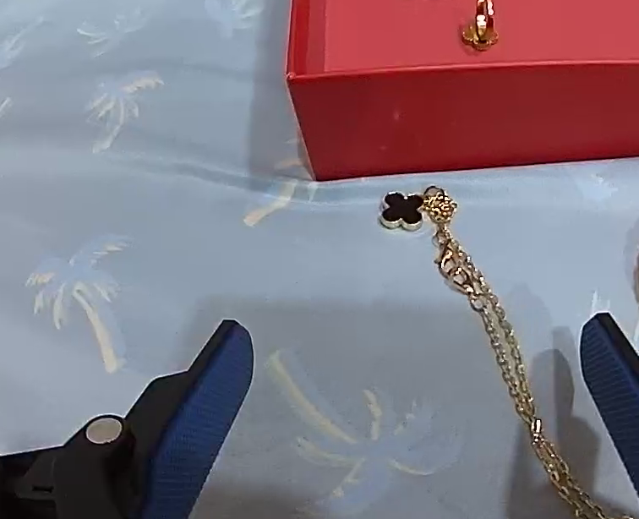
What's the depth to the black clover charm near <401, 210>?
6.1 inches.
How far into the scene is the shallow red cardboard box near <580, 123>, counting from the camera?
5.4 inches.
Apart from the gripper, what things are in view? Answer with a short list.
Red box, gold chain with charm, small gold item, patterned cloth
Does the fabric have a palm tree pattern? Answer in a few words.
Yes, it does.
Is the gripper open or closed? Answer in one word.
Open
